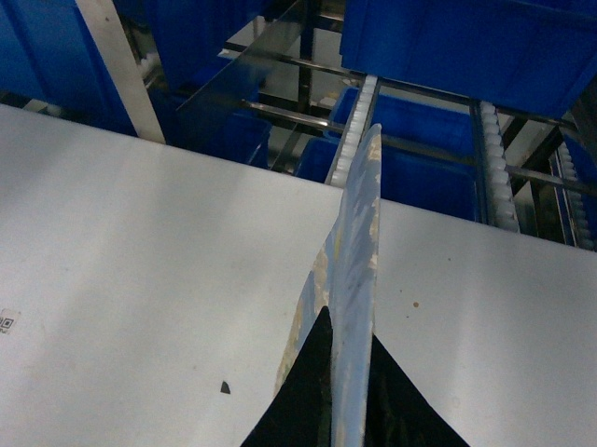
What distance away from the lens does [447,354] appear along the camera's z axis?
322mm

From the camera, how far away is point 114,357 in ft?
1.018

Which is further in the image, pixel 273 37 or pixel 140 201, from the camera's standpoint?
pixel 273 37

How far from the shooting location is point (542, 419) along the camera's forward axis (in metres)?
0.299

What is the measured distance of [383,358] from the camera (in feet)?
0.256

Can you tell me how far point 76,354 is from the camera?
310 millimetres

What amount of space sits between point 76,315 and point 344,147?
0.402m

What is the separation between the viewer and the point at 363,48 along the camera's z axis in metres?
0.687

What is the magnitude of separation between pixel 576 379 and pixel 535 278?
3.64 inches

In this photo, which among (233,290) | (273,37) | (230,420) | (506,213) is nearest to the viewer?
(230,420)

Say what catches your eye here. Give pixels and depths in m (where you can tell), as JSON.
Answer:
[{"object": "flower gift bag", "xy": [359, 214]}, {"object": "conveyor", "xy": [354, 140]}, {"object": "table", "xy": [141, 234], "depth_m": 0.370}]

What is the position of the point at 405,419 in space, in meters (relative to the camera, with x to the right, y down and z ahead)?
(0.017, 0.032, 0.063)

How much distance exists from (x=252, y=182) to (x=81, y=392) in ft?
0.803

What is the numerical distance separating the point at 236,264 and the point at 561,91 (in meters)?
0.655

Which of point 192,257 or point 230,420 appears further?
point 192,257

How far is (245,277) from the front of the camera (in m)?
0.351

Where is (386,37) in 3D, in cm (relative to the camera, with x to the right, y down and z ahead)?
(14.5, -34.6, 66.1)

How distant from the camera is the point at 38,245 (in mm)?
359
